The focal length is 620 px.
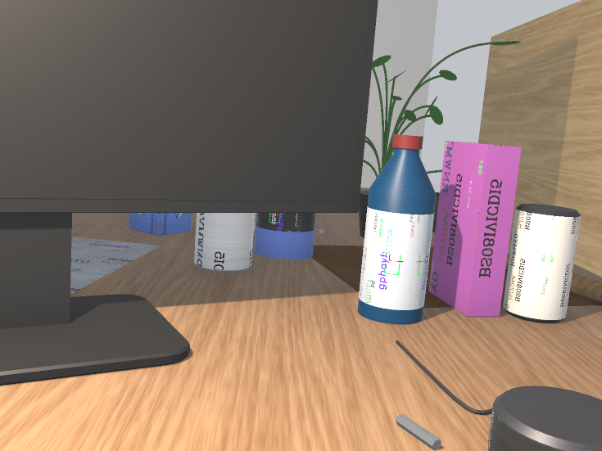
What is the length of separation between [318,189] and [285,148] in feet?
0.18

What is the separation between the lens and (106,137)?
504 mm

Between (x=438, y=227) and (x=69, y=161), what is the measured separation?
0.44m

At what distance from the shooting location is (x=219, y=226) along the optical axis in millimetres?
766

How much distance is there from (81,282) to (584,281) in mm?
613

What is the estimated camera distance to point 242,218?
2.538 feet

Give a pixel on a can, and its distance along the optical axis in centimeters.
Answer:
(540,263), 66.1 centimeters

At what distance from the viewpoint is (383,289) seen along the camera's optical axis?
2.050ft

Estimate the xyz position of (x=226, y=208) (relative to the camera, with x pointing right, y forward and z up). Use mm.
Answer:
(-68, 567, 16)

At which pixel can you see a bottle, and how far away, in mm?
[397,237], 614 mm

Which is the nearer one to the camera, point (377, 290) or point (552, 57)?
point (377, 290)

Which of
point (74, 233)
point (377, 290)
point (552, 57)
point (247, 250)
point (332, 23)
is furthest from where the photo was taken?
point (552, 57)

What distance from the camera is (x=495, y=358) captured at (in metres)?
0.56

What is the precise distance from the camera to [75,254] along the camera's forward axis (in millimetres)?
813

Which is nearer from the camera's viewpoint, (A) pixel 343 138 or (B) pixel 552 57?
(A) pixel 343 138

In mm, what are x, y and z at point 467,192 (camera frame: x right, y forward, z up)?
(182, 684, 36)

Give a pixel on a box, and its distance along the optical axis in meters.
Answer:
(474, 226), 0.665 meters

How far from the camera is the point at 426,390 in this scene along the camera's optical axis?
1.549ft

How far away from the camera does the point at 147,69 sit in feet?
1.67

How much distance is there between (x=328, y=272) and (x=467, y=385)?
361 millimetres
